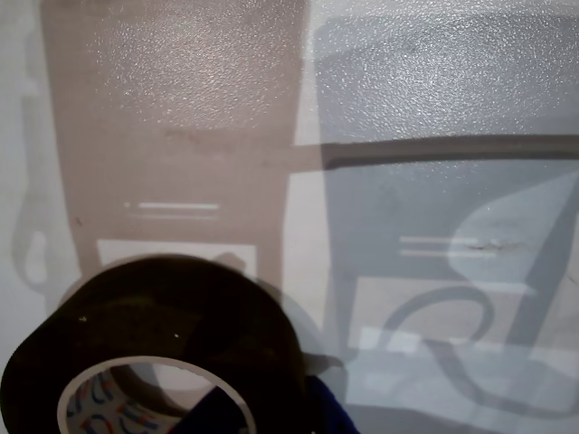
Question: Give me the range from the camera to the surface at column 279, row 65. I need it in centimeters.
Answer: Approximately 6.3 cm.

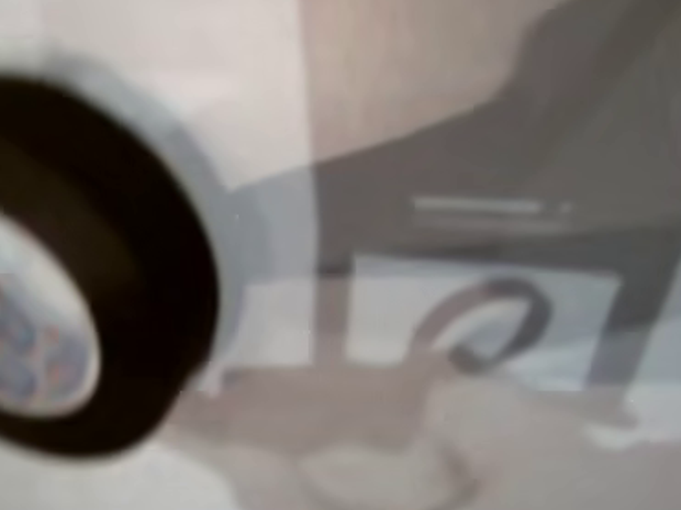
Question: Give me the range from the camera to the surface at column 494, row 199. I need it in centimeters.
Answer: Approximately 11.2 cm.

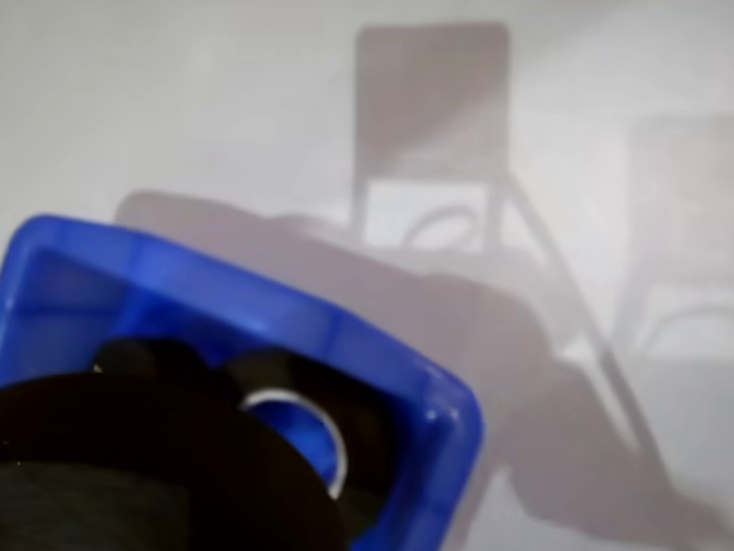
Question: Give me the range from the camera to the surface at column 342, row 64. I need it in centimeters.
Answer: Approximately 15.9 cm.

